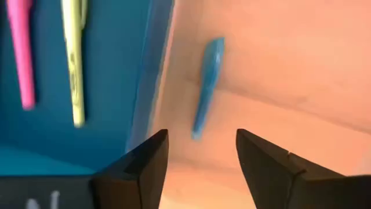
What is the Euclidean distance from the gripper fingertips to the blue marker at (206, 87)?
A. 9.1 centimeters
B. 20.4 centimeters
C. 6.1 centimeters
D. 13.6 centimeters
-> C
